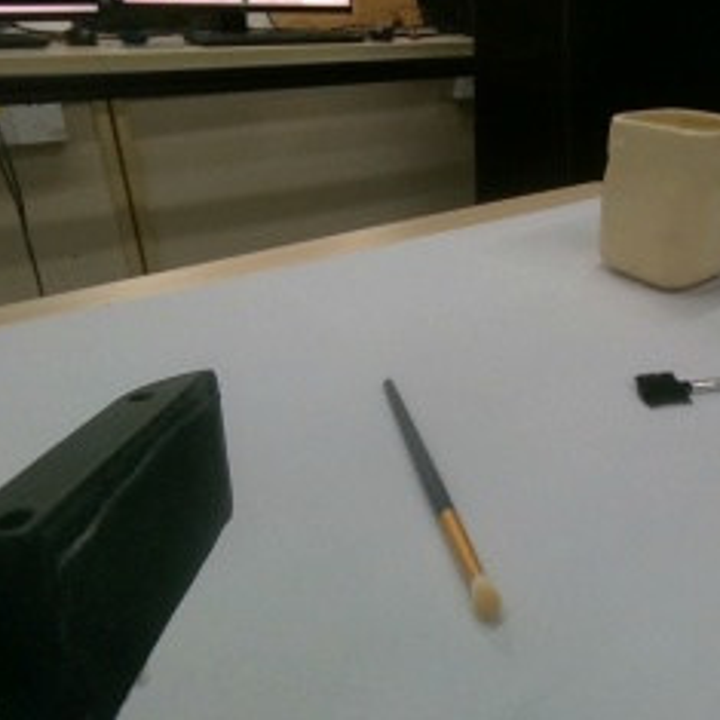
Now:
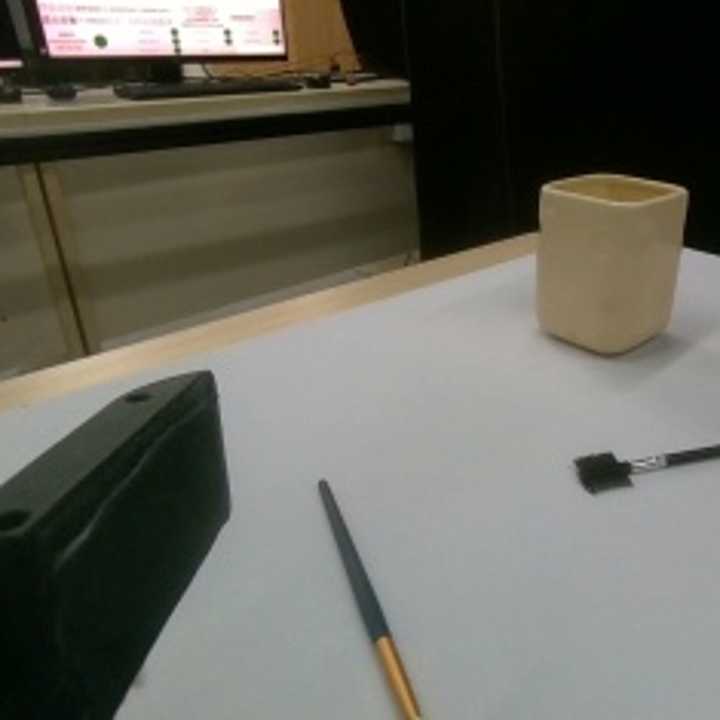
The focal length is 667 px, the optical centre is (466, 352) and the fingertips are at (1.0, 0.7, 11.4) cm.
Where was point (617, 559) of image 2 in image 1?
[674, 465]
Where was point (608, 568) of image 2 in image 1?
[665, 472]
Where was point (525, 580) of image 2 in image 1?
[583, 476]
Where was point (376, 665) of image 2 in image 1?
[441, 534]
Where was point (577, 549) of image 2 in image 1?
[635, 454]
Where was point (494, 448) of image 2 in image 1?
[555, 363]
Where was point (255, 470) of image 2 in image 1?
[322, 372]
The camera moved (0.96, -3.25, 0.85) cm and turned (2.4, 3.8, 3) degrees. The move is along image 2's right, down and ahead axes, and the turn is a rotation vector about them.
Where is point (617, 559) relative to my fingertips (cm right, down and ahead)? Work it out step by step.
Same point in image 1: (674, 465)
Lens distortion: small
With the camera's turn undone = (674, 465) rotated by (-2.4, -3.8, -3) degrees = (634, 482)
Parallax in y = 482 - 559 = -77 px
Pixels from centre = 482 - 352 = 130 px
Depth = (focal length * move down - pixels from centre * move ahead) / parallax = (667 * (-3.25) - 130 * 0.85) / (-77) = (-2167.75 - 110.5) / (-77) = -2278.25 / (-77) = 29.6 cm
Right of the camera = (x - centre x) * depth / focal length = (617 - 466) * 29.6 / 667 = 6.7 cm
Down from the camera = (y - centre y) * depth / focal length = (559 - 352) * 29.6 / 667 = 9.2 cm
From the fingertips = (right, down, depth) - fingertips = (6.7, 9.2, 29.6) - (1.0, 0.7, 11.4) = (5.7, 8.5, 18.2) cm
Between the fingers? no
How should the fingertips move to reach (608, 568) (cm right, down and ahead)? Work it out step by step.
Same point in image 1: (665, 472)
Lens distortion: small
With the camera's turn undone = (665, 472) rotated by (-2.4, -3.8, -3) degrees = (626, 489)
Parallax in y = 489 - 568 = -79 px
Pixels from centre = 489 - 352 = 137 px
Depth = (focal length * move down - pixels from centre * move ahead) / parallax = (667 * (-3.25) - 137 * 0.85) / (-79) = (-2167.75 - 116.45) / (-79) = -2284.2 / (-79) = 28.9 cm
Right of the camera = (x - centre x) * depth / focal length = (608 - 466) * 28.9 / 667 = 6.2 cm
Down from the camera = (y - centre y) * depth / focal length = (568 - 352) * 28.9 / 667 = 9.4 cm
From the fingertips = (right, down, depth) - fingertips = (6.2, 9.4, 28.9) - (1.0, 0.7, 11.4) = (5.2, 8.7, 17.5) cm
Between the fingers? no
